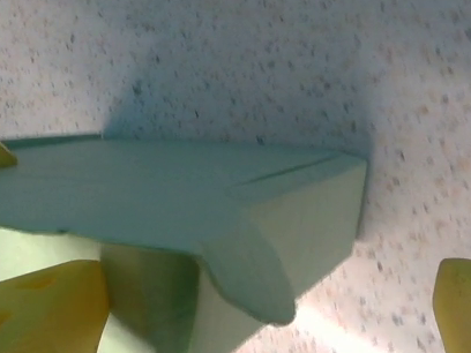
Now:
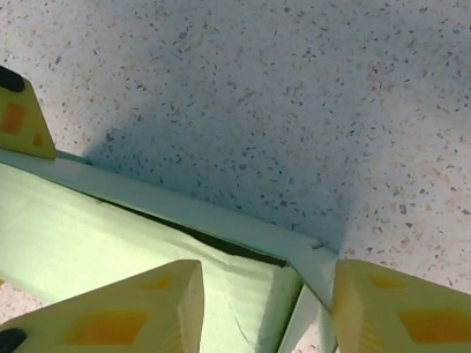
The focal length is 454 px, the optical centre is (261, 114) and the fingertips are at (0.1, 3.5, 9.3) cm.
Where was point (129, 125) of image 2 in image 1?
[151, 70]
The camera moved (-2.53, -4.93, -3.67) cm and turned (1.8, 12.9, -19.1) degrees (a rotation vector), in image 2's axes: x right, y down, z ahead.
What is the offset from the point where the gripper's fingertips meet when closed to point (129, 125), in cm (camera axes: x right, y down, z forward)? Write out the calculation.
In image 1: (151, 70)
Lens distortion: small
Without the rotation = (151, 70) rotated by (-1.8, -12.9, 19.1) degrees = (58, 27)
Parallax in y = 27 − 125 = -98 px
Pixels from centre = 27 − 114 = -87 px
Depth = (focal length × move down − pixels from centre × move ahead) / parallax = (454 × (-4.93) − (-87) × (-3.67)) / (-98) = (-2238.22 − 319.29) / (-98) = -2557.51 / (-98) = 26.1 cm
Right of the camera = (x − centre x) × depth / focal length = (129 − 261) × 26.1 / 454 = -7.6 cm
Down from the camera = (y − centre y) × depth / focal length = (125 − 114) × 26.1 / 454 = 0.6 cm
From the fingertips = (right, down, depth) − fingertips = (-7.6, 0.6, 26.1) − (0.1, 3.5, 9.3) = (-7.7, -2.9, 16.8) cm
Is that point where the fingertips would close? no
